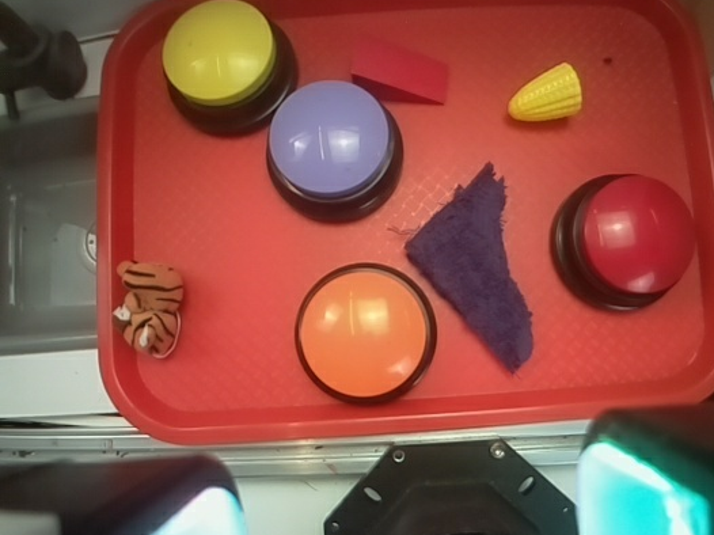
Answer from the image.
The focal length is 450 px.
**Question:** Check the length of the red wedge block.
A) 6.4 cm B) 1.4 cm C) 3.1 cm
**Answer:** A

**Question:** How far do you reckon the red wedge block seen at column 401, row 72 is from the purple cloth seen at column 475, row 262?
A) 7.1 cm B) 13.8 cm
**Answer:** B

